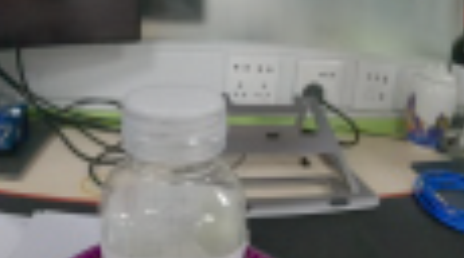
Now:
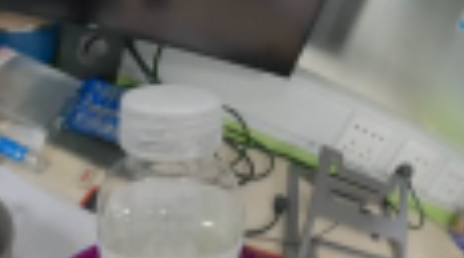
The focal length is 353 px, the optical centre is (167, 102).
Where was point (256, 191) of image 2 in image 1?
hidden
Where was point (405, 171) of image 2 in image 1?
[313, 91]
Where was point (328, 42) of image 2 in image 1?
[177, 1]
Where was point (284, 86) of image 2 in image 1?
[148, 53]
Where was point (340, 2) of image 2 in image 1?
out of view
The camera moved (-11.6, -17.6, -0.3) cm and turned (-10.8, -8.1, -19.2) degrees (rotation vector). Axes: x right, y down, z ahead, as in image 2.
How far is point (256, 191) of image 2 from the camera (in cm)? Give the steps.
In image 1: hidden, so can't triangulate
Depth ≈ 62.1 cm
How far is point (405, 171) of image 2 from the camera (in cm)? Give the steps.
In image 1: (313, 91)
Lens distortion: too large to triangulate
Depth ≈ 62.3 cm
